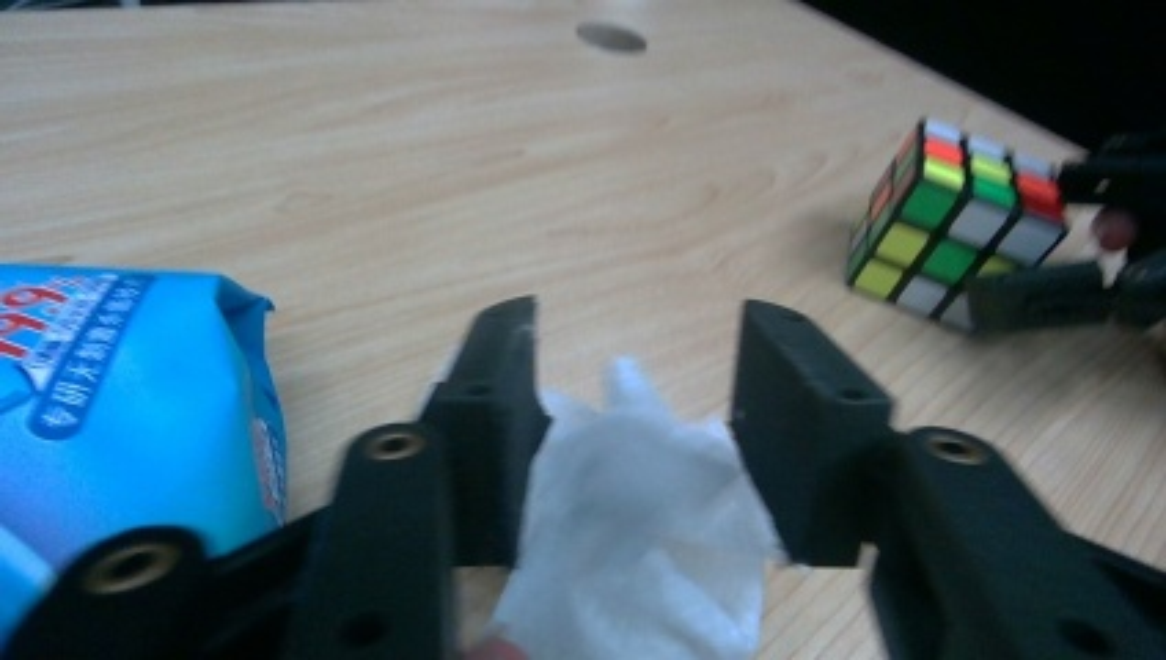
Suppose a depth sensor's output is colored so far things are bright and near things are dark. Which of the cube at <961, 221> or the blue pack shows up darker?

the blue pack

I want a half-size crop that includes the blue pack. Which half do I discard, left or right?

right

Sliding the blue pack straight sideways in the image until it meets the cube at <961, 221>, which direction would it travel: right or left?

right

Suppose you tipped the photo onto its side so its top edge faced right. Which of the cube at <961, 221> or the blue pack would sit nearer the right edge?

the cube

If the blue pack and the cube at <961, 221> were towed in a line straight toward the camera, would the cube at <961, 221> be in front?

no

